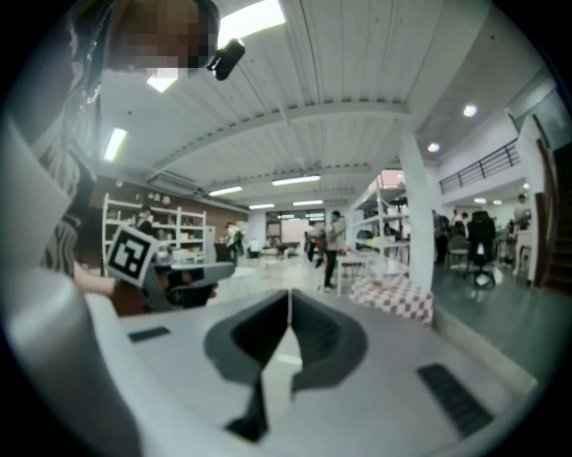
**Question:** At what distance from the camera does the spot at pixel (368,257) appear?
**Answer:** 216.8cm

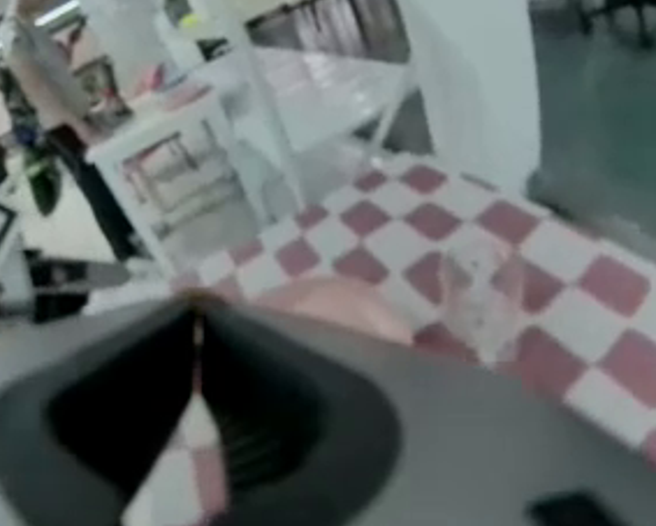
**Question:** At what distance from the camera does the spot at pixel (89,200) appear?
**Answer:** 135.7cm

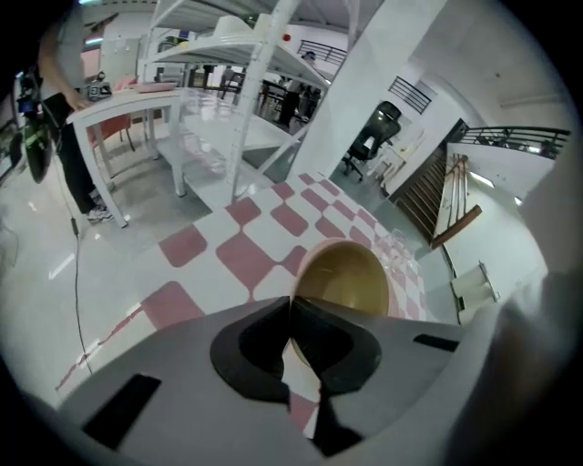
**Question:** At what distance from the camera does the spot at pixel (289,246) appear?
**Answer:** 26.1cm

